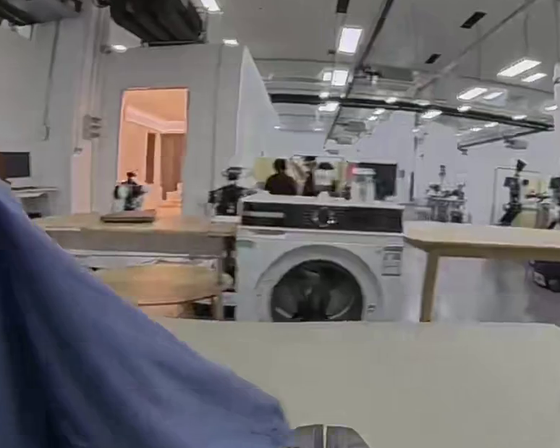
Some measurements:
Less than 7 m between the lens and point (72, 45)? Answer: yes
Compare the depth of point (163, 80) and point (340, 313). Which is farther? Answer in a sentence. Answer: It would be point (163, 80).
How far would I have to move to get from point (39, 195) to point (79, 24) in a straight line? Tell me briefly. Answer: Approximately 2.67 m.
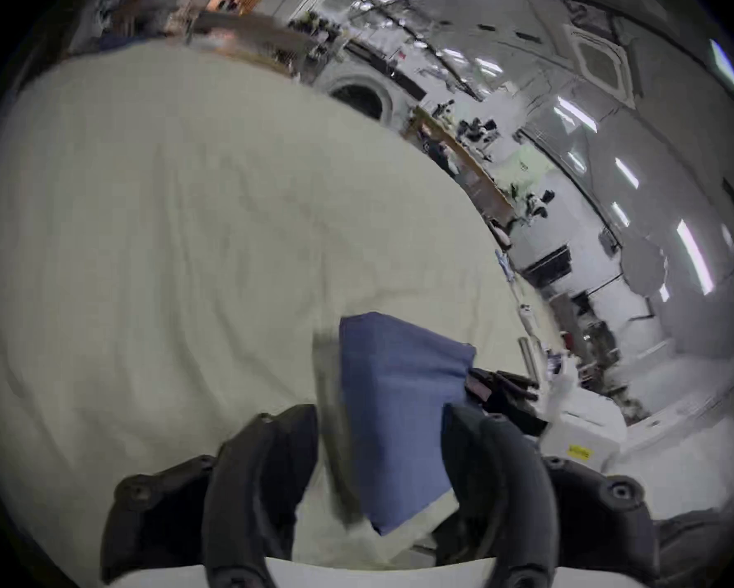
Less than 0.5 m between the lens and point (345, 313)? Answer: yes
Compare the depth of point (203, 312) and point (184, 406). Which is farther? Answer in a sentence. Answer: It would be point (203, 312).
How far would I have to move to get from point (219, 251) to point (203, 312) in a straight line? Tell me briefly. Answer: Approximately 0.05 m.
